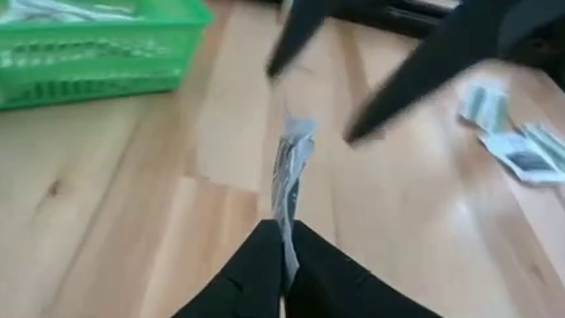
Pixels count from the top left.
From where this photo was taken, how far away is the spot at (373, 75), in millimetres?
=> Around 394 mm
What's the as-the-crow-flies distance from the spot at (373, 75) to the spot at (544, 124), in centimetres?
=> Around 16.5 cm
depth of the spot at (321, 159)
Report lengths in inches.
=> Around 10.9 in
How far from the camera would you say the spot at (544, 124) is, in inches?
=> Around 16.0 in
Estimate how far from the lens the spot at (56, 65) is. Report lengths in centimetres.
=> Around 22.7 cm
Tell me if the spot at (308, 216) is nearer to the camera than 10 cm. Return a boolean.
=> False
